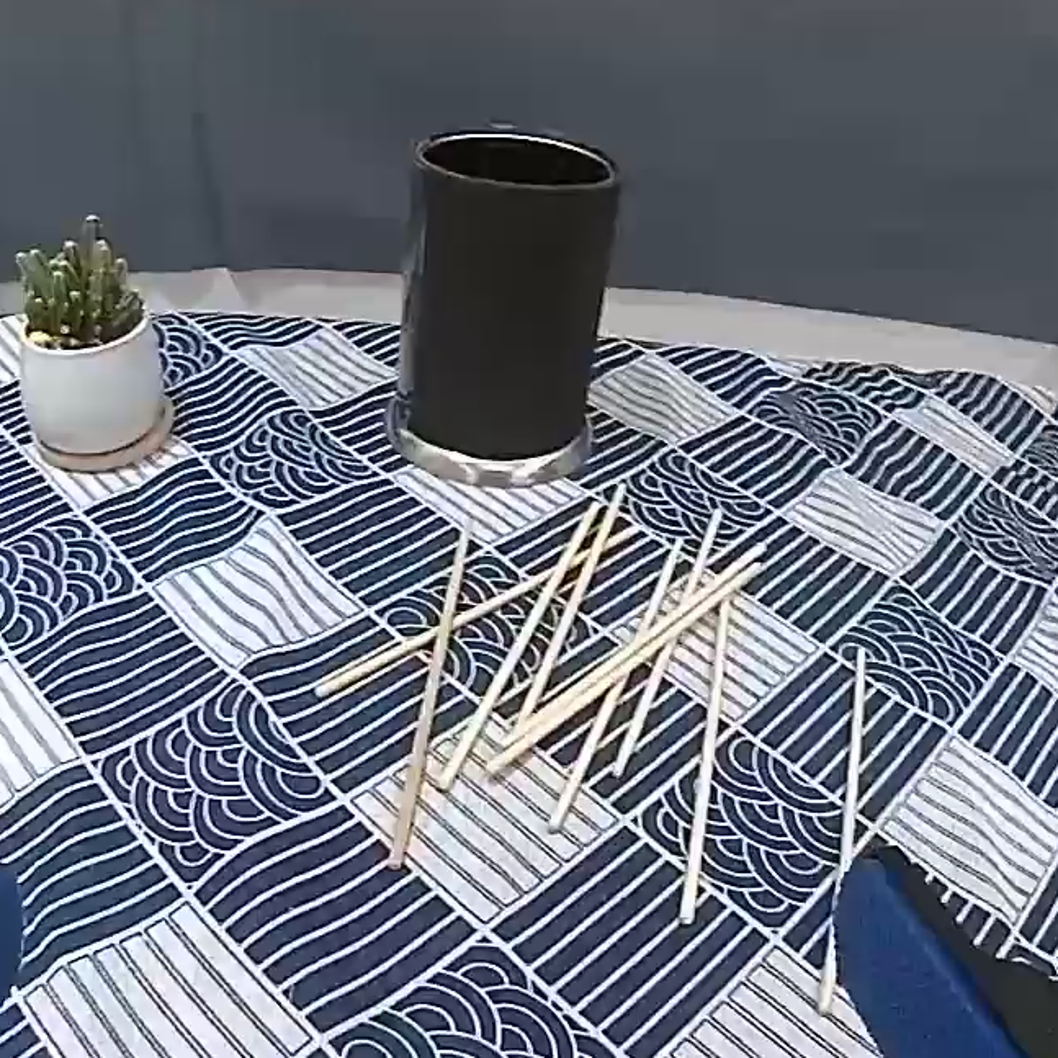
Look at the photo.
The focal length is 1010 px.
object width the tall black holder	0.098 m.
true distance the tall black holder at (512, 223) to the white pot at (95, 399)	0.228 m.
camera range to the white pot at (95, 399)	0.495 m.
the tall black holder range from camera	0.445 m.
